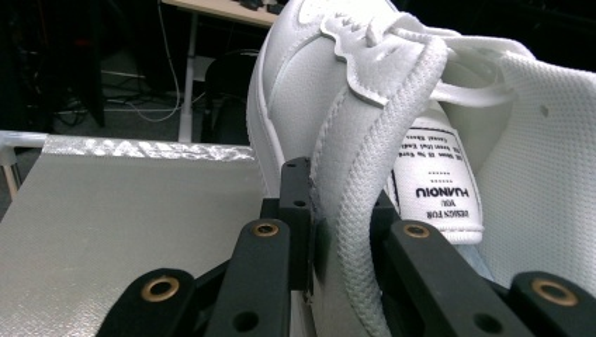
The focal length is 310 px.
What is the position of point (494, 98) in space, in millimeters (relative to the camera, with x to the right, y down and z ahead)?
(65, -23, 100)

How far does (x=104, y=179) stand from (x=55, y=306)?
0.325 feet

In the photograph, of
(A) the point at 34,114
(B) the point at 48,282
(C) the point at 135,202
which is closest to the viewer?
(B) the point at 48,282

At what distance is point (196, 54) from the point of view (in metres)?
1.711

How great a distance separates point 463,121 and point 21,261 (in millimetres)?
223

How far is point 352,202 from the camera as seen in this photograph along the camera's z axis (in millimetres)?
77

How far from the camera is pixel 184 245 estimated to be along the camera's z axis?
197 mm

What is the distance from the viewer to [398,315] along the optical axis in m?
0.069

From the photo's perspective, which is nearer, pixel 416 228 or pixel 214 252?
pixel 416 228

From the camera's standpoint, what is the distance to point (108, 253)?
17.9 centimetres

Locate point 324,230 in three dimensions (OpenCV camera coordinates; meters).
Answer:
(0.007, 0.017, 0.084)

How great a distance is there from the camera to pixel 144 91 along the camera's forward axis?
1.928 m

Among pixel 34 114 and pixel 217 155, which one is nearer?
pixel 217 155

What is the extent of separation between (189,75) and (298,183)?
5.953 feet

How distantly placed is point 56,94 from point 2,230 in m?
1.752

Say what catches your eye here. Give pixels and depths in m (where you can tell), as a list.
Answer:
- rack shelf [127, 211]: 0.206 m
- held white sneaker [422, 106]

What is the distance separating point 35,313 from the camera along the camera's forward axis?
14.4 centimetres

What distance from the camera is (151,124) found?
1.681 metres
